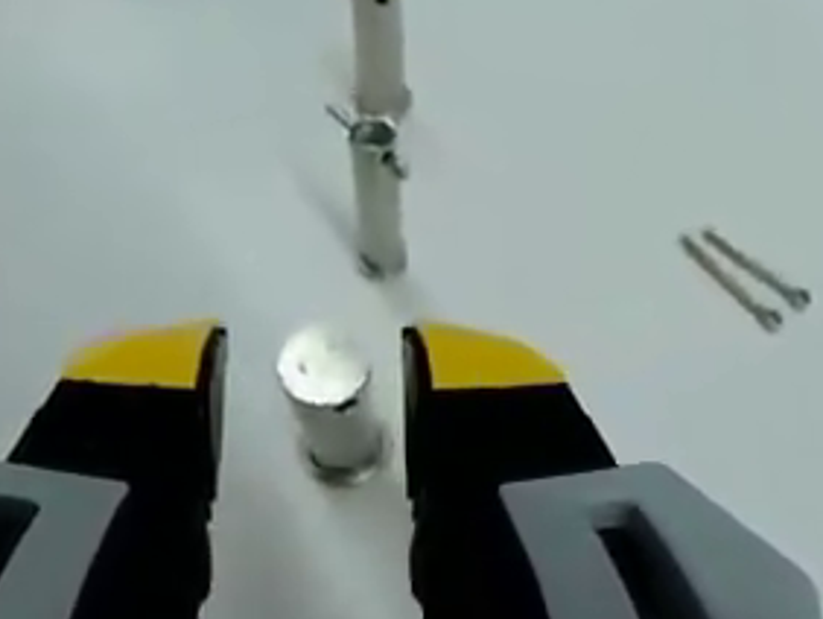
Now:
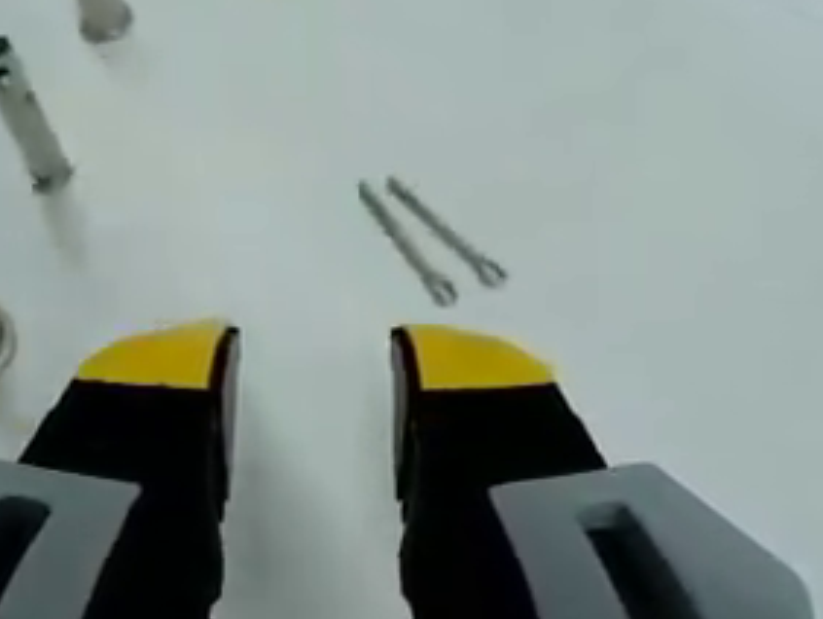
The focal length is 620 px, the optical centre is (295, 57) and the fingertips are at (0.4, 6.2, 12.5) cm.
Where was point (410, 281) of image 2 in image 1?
[740, 316]
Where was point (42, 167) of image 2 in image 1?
[379, 252]
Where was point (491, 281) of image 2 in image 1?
[799, 307]
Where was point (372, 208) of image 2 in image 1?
[695, 257]
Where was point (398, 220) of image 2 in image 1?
[720, 265]
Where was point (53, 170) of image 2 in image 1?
[392, 256]
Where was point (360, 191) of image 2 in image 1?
[683, 243]
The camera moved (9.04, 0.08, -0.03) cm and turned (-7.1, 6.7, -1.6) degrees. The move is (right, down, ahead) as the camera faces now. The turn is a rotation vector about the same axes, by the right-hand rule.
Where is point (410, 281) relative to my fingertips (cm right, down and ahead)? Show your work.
Same point in image 1: (740, 316)
Lens distortion: too large to triangulate
Depth by eye ≈ 17.9 cm
Right of the camera ≈ 3.5 cm
Down from the camera ≈ 6.9 cm
Offset = (right, down, depth) − fingertips = (3.5, 6.9, 17.9) − (0.4, 6.2, 12.5) = (3.1, 0.7, 5.4) cm
Would the fingertips close on that exact spot? no
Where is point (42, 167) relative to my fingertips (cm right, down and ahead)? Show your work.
Same point in image 1: (379, 252)
Lens distortion: too large to triangulate
Depth by eye ≈ 20.1 cm
Right of the camera ≈ -8.9 cm
Down from the camera ≈ 3.9 cm
Offset = (right, down, depth) − fingertips = (-8.9, 3.9, 20.1) − (0.4, 6.2, 12.5) = (-9.3, -2.3, 7.6) cm
Would the fingertips close on that exact spot? no
